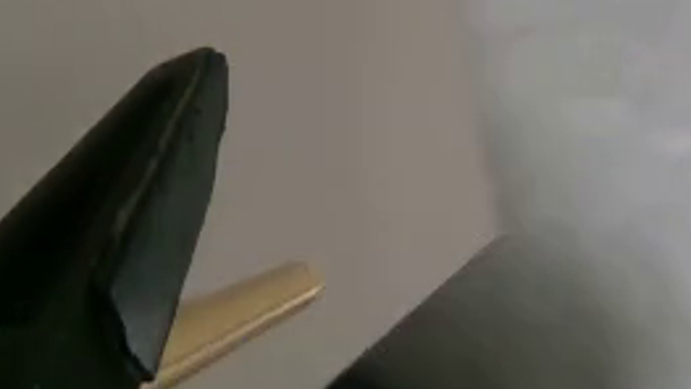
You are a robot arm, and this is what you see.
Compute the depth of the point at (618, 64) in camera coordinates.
Maybe 72.7 cm.
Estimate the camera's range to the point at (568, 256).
Roughly 75.6 cm.
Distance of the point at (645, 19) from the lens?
71.5 cm or so.
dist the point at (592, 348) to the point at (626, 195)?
They're about 14.1 cm apart.
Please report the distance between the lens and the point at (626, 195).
The point at (626, 195) sits about 73.8 cm away.
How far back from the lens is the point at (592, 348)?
Roughly 76.4 cm.
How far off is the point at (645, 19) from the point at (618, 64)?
Straight line: 4.6 cm.
